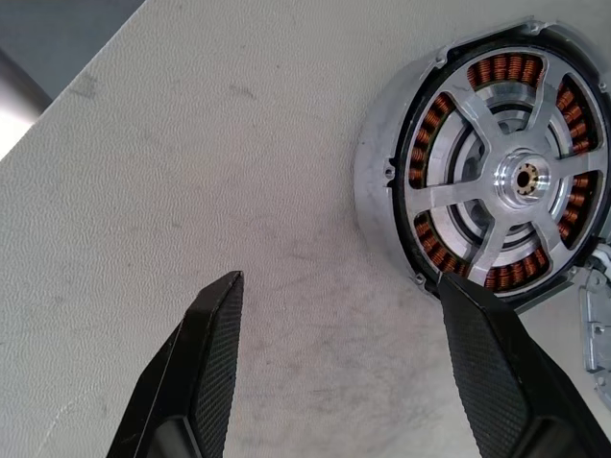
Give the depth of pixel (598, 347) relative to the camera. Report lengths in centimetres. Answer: 14.9 centimetres.
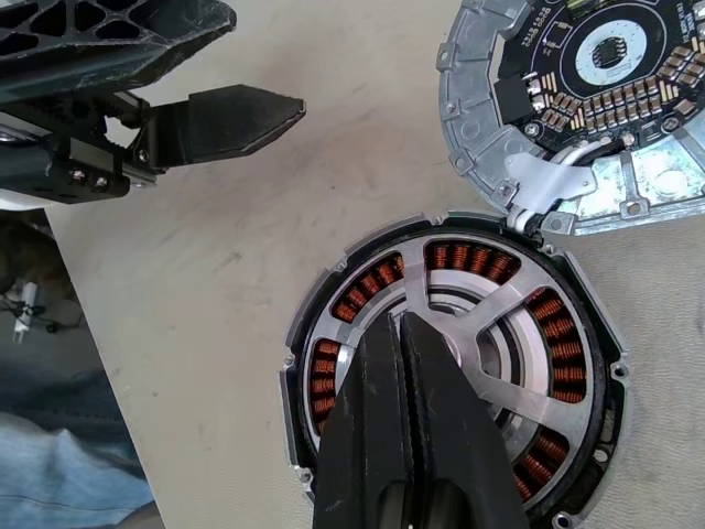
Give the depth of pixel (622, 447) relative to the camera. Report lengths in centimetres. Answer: 8.3 centimetres.
